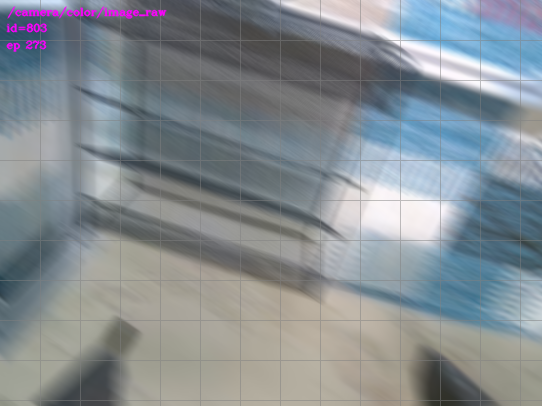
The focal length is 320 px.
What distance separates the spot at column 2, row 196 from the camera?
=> Roughly 41.8 cm from the viewpoint.
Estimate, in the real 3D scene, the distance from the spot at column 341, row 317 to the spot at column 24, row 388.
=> Looks like 41.7 cm.
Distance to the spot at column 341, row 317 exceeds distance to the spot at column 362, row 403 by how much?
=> 10.8 cm, approximately.
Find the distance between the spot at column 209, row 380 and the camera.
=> 40.2 cm or so.
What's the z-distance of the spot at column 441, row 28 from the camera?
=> 41.9 cm, roughly.
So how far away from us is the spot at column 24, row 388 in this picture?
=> I'd say 34.5 cm.
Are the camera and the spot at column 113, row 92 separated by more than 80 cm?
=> no
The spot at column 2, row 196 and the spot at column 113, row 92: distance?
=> approx 19.4 cm
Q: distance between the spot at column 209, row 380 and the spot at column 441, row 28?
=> Looks like 51.4 cm.
